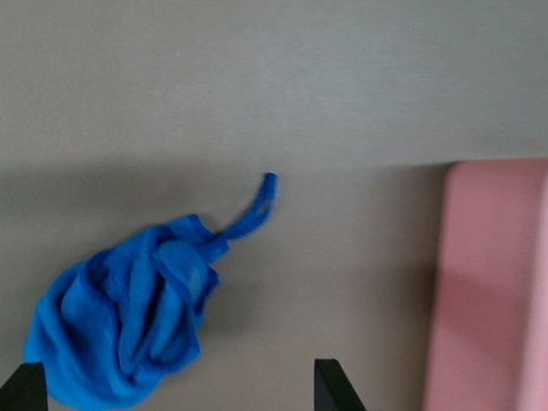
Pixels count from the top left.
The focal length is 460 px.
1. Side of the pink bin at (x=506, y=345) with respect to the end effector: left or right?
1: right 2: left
1
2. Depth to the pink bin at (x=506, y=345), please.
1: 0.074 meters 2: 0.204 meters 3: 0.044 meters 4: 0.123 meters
2
